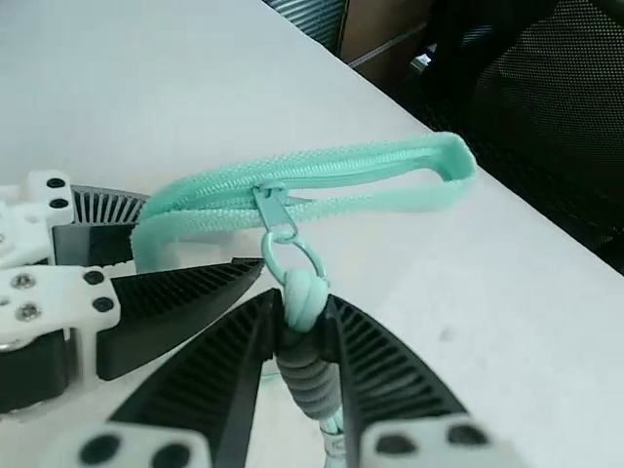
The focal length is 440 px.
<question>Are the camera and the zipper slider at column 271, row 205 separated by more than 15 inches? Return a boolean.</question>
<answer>False</answer>
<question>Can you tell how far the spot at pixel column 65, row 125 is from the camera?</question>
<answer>15.5 inches.</answer>
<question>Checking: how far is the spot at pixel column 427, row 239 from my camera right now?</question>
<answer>16.6 inches.</answer>
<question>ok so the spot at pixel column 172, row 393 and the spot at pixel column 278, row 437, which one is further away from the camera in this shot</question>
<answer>The spot at pixel column 278, row 437.</answer>
